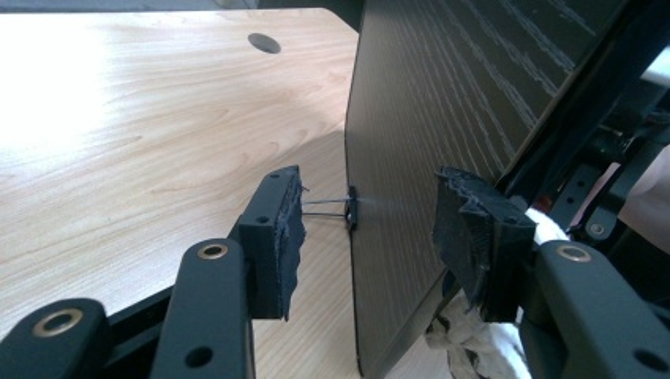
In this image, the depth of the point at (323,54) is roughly 55 cm.
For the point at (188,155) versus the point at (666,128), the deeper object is the point at (188,155).
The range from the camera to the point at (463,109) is 11 cm.
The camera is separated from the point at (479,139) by 10 cm.
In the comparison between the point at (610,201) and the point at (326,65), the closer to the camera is the point at (610,201).
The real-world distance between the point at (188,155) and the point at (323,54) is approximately 32 cm.
